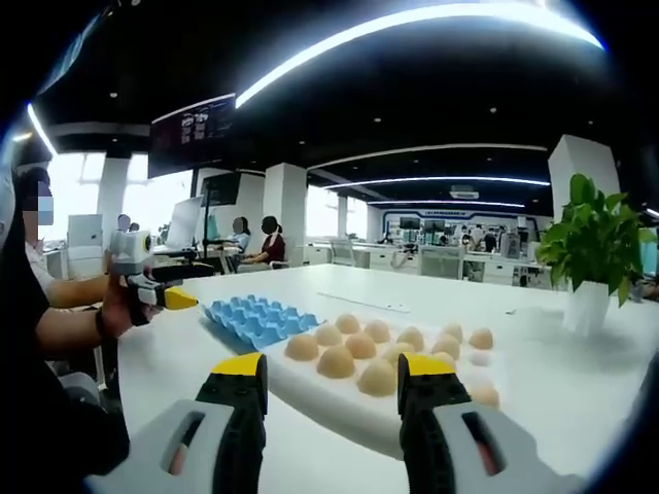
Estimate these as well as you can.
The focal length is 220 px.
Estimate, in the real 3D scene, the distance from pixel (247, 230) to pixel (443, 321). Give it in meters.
Around 2.903 meters.

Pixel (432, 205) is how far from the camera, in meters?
Around 5.505 meters.

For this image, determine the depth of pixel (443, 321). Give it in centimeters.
Around 43.6 centimeters.

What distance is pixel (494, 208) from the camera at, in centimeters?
Around 466.5 centimeters.

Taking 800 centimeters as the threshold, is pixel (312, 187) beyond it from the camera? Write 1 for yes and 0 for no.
0

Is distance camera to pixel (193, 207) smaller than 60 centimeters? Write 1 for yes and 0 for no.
0

